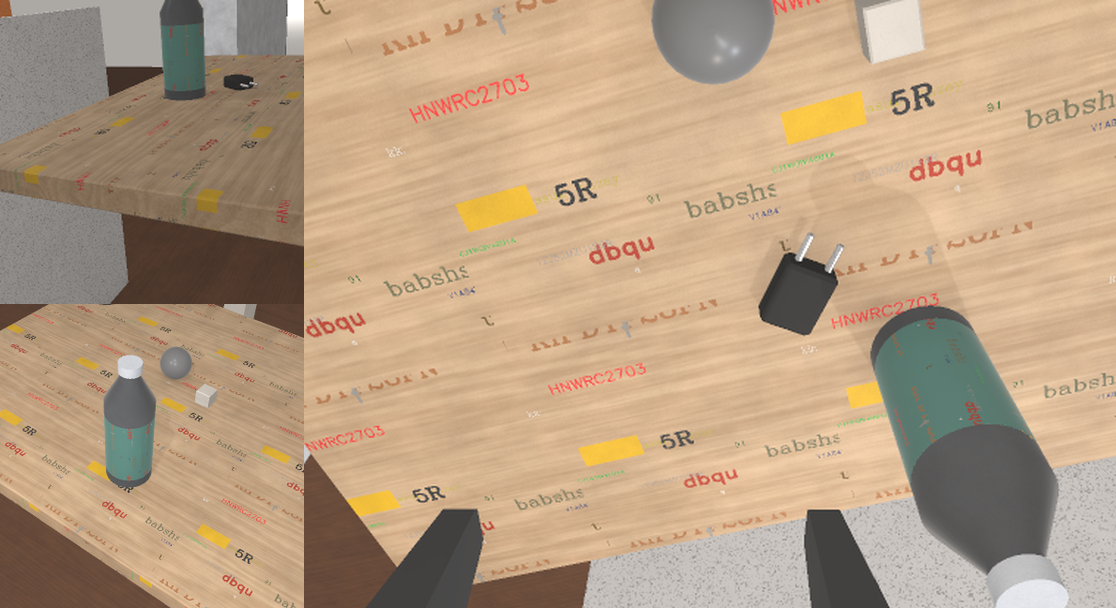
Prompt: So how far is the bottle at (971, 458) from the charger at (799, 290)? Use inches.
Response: 5.4 inches.

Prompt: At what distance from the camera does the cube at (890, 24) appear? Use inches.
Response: 13.6 inches.

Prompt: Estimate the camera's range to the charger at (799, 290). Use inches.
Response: 16.7 inches.

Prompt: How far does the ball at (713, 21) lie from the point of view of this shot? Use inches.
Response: 12.5 inches.

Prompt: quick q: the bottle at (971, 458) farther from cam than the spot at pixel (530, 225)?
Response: No.

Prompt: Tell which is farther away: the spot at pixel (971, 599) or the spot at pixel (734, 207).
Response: The spot at pixel (971, 599).

